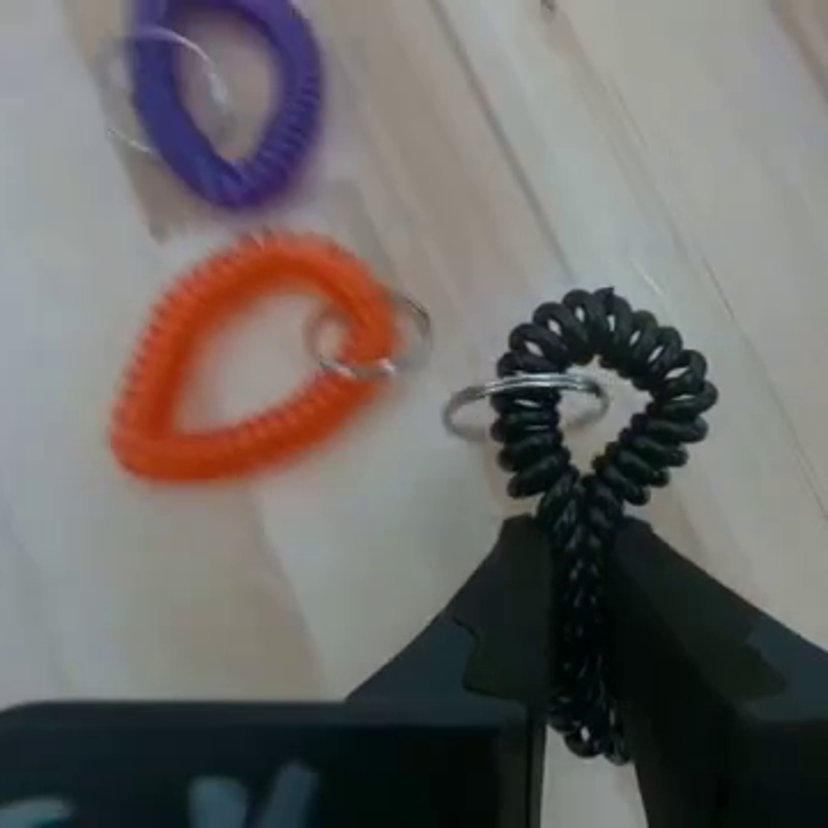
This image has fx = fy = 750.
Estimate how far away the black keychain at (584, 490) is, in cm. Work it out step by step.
True size ~ 6.7 cm
Opposite edges: (584, 293), (584, 753)
Size in pixels = 753 - 293 = 460 px
Distance = focal length * true size / size in pixels = 750 * 6.7 / 460 = 10.9 cm
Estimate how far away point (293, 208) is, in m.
0.15
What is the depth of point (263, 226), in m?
0.15
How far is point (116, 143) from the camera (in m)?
0.15
